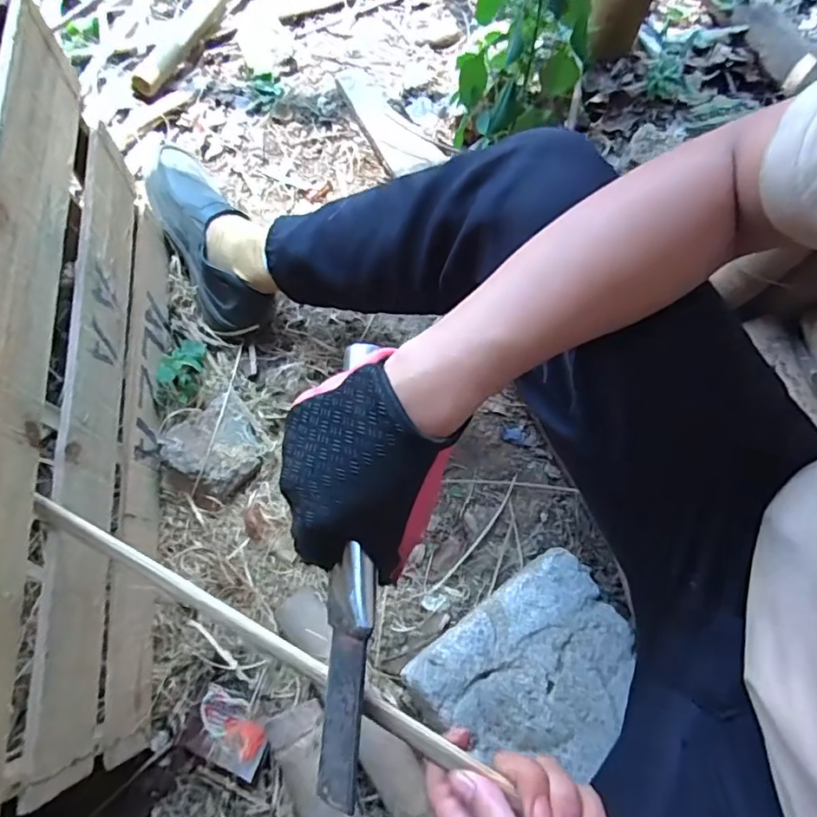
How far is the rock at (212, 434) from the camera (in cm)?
62.9
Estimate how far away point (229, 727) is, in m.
0.560
